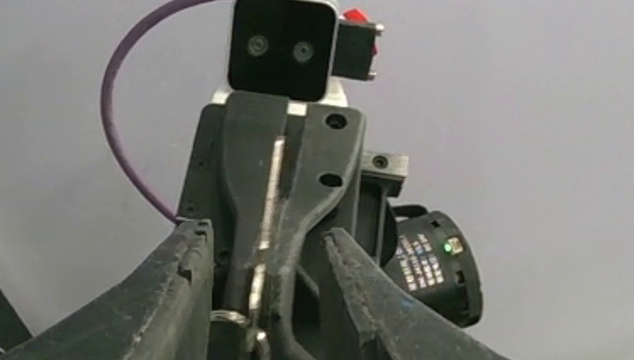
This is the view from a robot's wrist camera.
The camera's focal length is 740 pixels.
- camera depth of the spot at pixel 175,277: 4.3 inches
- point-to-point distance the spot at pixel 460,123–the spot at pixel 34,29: 18.3 inches
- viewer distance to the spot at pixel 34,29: 30.5 inches
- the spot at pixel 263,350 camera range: 7.0 inches
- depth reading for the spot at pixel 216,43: 29.7 inches
